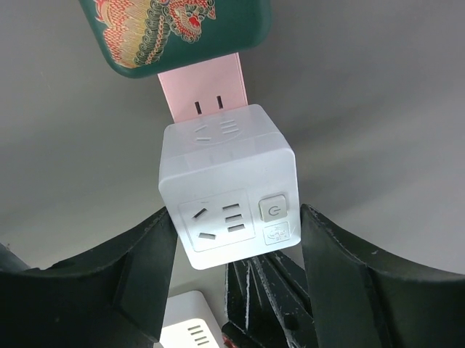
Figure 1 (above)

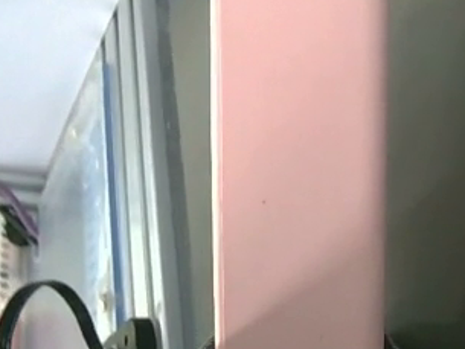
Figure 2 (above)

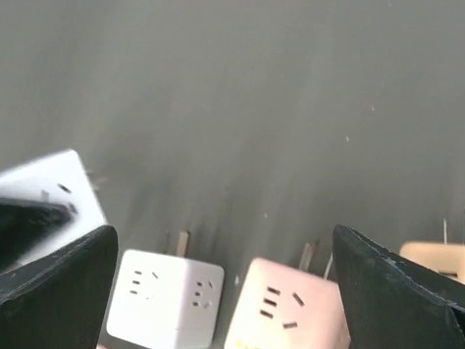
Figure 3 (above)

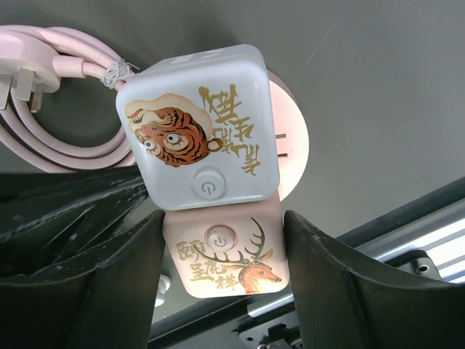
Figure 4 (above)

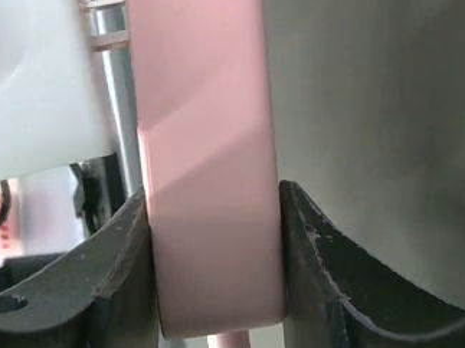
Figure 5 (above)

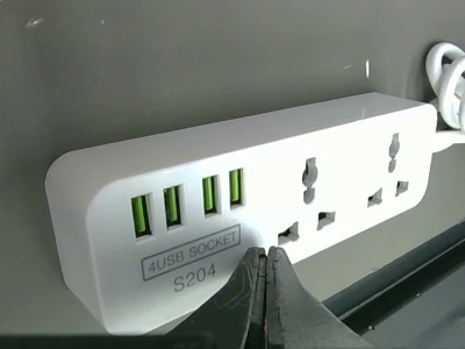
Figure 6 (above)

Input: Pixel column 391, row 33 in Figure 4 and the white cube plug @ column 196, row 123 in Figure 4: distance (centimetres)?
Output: 14.2 cm.
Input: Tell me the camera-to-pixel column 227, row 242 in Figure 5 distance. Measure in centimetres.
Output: 11.4 cm.
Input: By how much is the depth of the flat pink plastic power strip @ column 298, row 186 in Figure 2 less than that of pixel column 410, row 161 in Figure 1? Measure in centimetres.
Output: 16.6 cm.
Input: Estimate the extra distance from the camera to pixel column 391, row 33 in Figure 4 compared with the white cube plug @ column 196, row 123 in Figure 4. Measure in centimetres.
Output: 6.1 cm.
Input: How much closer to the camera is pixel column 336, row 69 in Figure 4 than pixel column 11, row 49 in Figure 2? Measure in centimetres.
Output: 27.3 cm.
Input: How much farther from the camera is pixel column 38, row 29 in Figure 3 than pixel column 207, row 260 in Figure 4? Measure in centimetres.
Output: 40.1 cm.
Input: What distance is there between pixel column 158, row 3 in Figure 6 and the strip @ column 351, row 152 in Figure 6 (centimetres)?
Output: 8.4 cm.
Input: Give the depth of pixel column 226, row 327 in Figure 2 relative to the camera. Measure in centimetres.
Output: 8.7 cm.
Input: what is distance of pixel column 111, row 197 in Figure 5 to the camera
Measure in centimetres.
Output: 35.0 cm.
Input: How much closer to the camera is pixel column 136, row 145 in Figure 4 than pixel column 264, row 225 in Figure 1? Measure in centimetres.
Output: 2.5 cm.
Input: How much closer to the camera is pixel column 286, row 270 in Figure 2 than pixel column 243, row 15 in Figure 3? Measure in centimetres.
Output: 27.2 cm.
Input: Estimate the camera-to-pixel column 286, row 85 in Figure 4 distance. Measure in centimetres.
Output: 18.4 cm.
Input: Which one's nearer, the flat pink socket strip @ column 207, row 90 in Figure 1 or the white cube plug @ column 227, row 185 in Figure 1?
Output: The white cube plug.
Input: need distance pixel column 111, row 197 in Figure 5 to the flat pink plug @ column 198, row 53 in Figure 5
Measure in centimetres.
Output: 25.5 cm.
